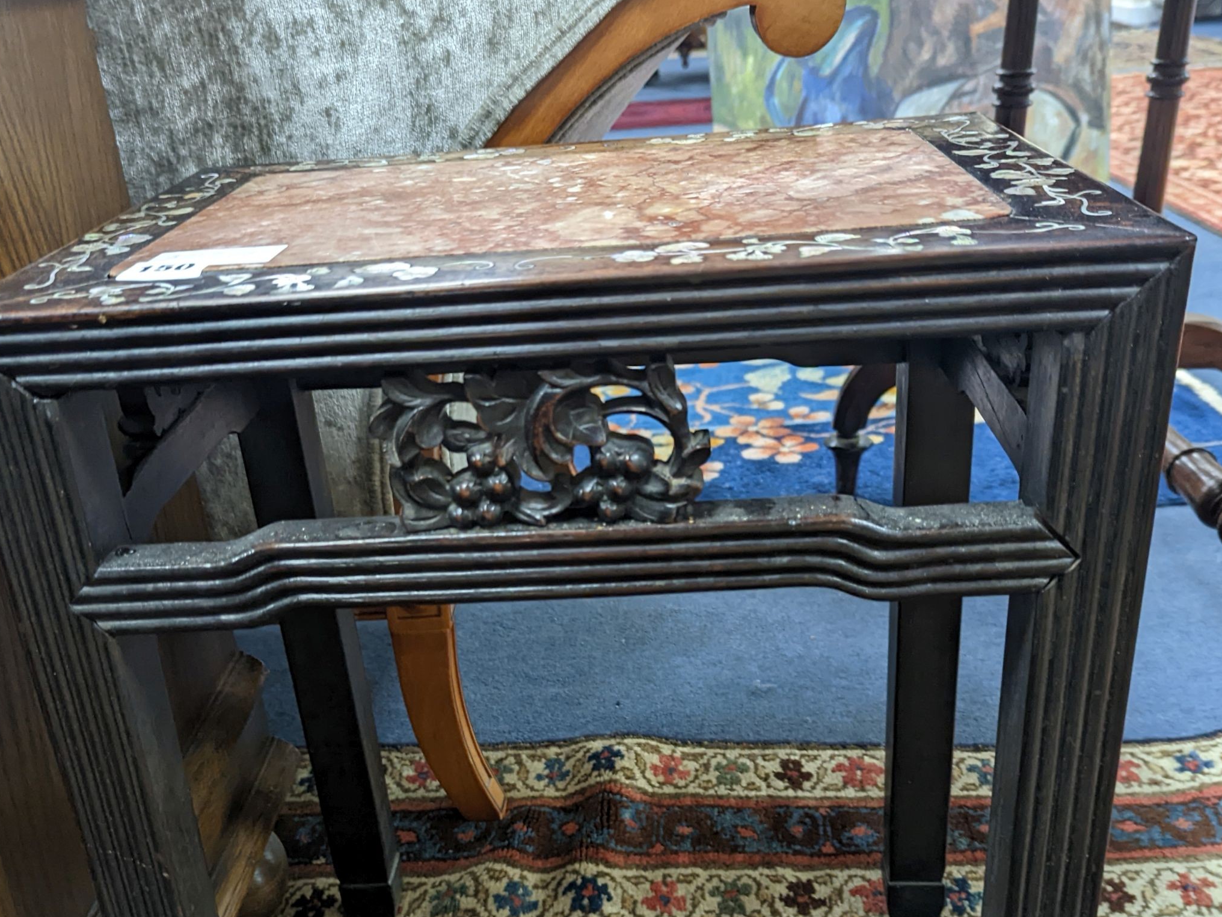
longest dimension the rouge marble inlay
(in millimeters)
Approx. 308mm.

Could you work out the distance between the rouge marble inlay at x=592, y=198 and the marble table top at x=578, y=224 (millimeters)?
Approx. 39mm.

